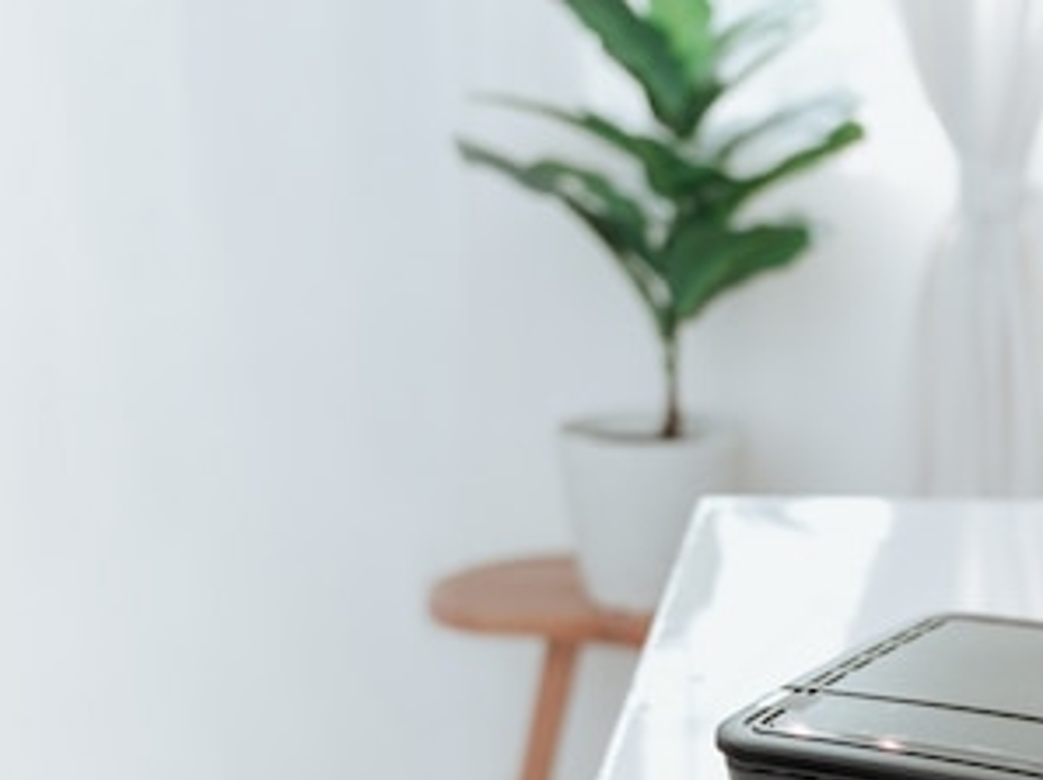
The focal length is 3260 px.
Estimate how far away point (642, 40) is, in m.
2.048
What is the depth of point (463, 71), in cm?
222.1
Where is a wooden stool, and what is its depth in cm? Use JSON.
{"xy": [561, 631], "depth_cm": 214.6}
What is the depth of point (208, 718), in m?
2.369
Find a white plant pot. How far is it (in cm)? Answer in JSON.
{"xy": [638, 498], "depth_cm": 210.4}
